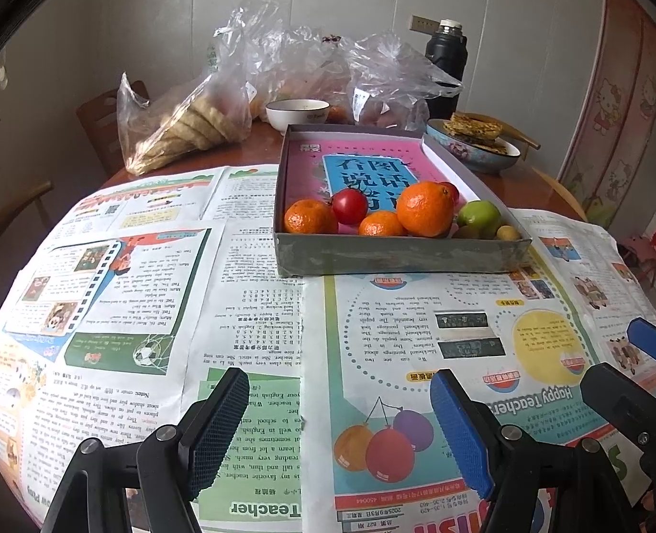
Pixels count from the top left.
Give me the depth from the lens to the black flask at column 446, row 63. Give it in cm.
53.0 centimeters.
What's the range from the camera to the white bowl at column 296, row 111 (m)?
Roughly 0.439 meters from the viewpoint.
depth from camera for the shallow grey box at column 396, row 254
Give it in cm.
Looks like 22.0 centimeters.
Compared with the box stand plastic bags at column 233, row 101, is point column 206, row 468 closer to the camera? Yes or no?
Yes.
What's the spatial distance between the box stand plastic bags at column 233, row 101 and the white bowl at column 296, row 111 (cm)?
Estimated: 11.0 centimeters.
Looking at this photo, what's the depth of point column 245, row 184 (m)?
That's 0.347 meters.
